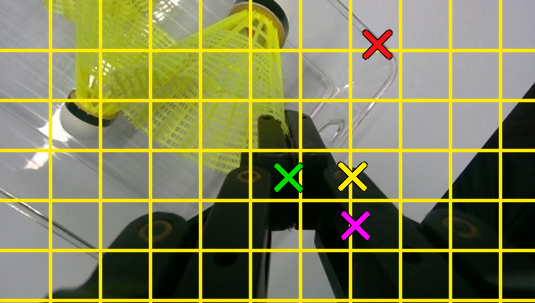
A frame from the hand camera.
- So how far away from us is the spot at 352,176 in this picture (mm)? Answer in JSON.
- {"value_mm": 81}
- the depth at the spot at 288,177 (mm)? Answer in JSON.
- {"value_mm": 88}
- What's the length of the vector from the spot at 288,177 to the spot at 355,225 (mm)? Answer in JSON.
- {"value_mm": 31}
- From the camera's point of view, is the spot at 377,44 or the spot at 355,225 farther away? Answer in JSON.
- {"value": "spot at 377,44"}
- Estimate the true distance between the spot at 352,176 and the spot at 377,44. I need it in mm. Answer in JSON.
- {"value_mm": 229}
